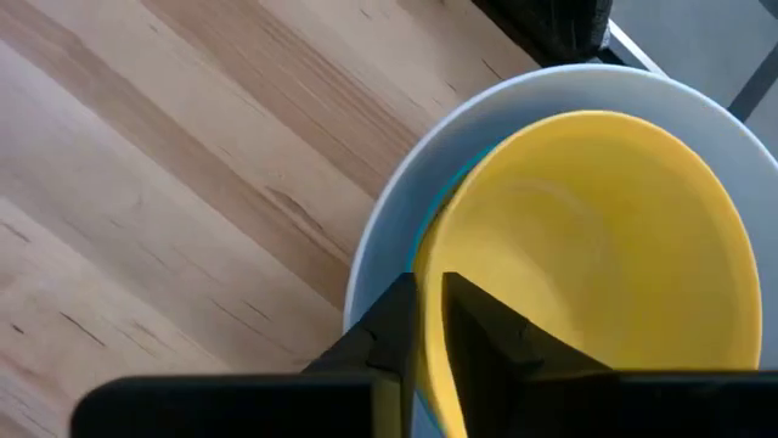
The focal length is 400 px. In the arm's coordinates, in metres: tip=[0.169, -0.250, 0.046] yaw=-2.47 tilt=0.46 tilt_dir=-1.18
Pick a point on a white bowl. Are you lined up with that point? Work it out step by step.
White bowl: pixel (401, 219)
Going straight down, the gripper lands at: (401, 275)
Gap right in the picture ~ -0.007 m
Gap up in the picture ~ 0.020 m
Picture right, in the arm's axes = (cos(yaw), sin(yaw)) = (cos(-2.47), sin(-2.47)) = (-0.783, -0.622)
Picture up, in the arm's axes = (-sin(yaw), cos(yaw)) = (0.622, -0.783)
Move = gap right * picture right + gap up * picture up = -0.007 * (-0.783, -0.622) + 0.020 * (0.622, -0.783) = (0.018, -0.011) m
Target = tip + move = (0.169, -0.250) + (0.018, -0.011) = (0.187, -0.261) m
Distance to move = sqrt(0.018**2 + (-0.011)**2) = 0.021 m
Lined up (within 0.02 m)? 0.021 >= 0.02, so no
